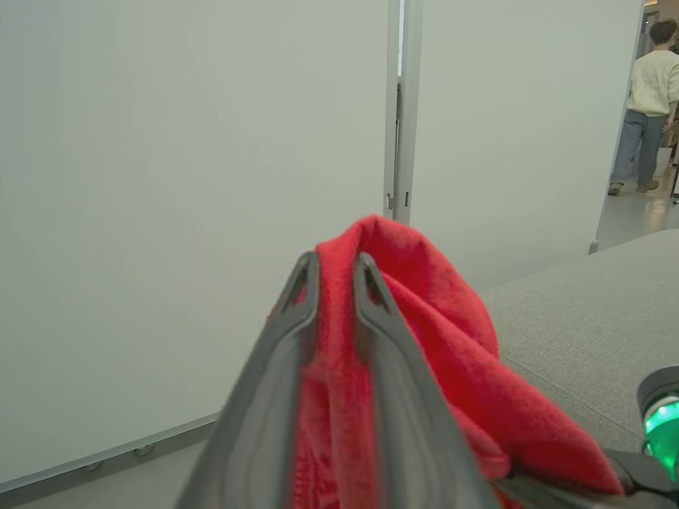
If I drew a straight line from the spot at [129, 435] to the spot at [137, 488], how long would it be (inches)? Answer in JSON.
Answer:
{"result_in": 3.9}
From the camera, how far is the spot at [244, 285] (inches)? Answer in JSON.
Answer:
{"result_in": 26.4}
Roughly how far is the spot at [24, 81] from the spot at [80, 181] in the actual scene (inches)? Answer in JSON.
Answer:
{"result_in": 5.6}
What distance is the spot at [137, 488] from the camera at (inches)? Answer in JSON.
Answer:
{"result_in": 24.8}
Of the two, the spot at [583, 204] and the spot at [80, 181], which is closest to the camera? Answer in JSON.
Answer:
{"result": "spot at [80, 181]"}
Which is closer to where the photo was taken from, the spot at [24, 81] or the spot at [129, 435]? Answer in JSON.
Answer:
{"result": "spot at [24, 81]"}
